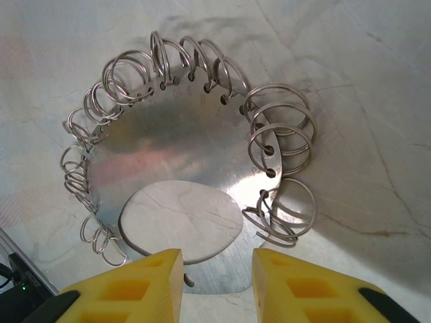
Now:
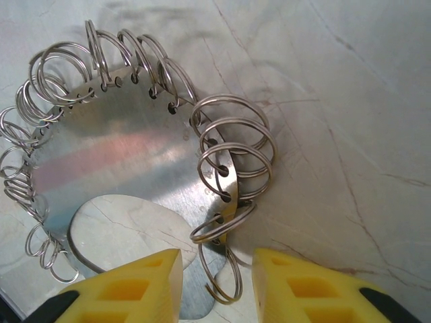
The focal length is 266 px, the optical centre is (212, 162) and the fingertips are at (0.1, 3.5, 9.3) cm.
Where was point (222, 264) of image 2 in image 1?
[266, 235]
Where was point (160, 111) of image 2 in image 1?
[213, 103]
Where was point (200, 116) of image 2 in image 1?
[250, 104]
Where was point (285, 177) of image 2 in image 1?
[324, 153]
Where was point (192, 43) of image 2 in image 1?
[242, 45]
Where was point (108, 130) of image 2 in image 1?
[164, 123]
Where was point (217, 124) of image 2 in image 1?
[264, 108]
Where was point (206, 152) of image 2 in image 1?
[254, 134]
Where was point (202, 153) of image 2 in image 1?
[251, 135]
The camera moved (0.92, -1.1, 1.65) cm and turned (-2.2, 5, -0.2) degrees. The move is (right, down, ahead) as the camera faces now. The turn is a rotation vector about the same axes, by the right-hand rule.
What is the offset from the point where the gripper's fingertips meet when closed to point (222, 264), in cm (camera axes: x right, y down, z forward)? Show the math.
Same point in image 1: (266, 235)
Lens distortion: small
Without the rotation = (266, 235) rotated by (2.2, -5, 0.2) degrees = (242, 223)
Disparity in y = 223 - 264 = -41 px
Pixels from centre = 223 - 162 = 61 px
Depth = (focal length * move down - pixels from centre * move ahead) / disparity = (266 * (-1.1) - 61 * 1.65) / (-41) = (-292.6 - 100.65) / (-41) = -393.25 / (-41) = 9.6 cm
Right of the camera = (x - centre x) * depth / focal length = (222 - 212) * 9.6 / 266 = 0.4 cm
Down from the camera = (y - centre y) * depth / focal length = (264 - 162) * 9.6 / 266 = 3.7 cm
Offset = (right, down, depth) - fingertips = (0.4, 3.7, 9.6) - (0.1, 3.5, 9.3) = (0.3, 0.2, 0.3) cm
Between the fingers? yes
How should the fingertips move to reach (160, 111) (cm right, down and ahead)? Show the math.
Same point in image 1: (213, 103)
Lens distortion: small
Without the rotation = (213, 103) rotated by (2.2, -5, 0.2) degrees = (190, 92)
Disparity in x = 190 - 160 = 30 px
Pixels from centre = 190 - 212 = -22 px
Depth = (focal length * move right - pixels from centre * move ahead) / disparity = (266 * 0.92 - (-22) * 1.65) / 30 = (244.72 - (-36.3)) / 30 = 281.02 / 30 = 9.4 cm
Right of the camera = (x - centre x) * depth / focal length = (160 - 212) * 9.4 / 266 = -1.8 cm
Down from the camera = (y - centre y) * depth / focal length = (111 - 162) * 9.4 / 266 = -1.8 cm
Offset = (right, down, depth) - fingertips = (-1.8, -1.8, 9.4) - (0.1, 3.5, 9.3) = (-1.9, -5.3, 0.1) cm
Between the fingers? no
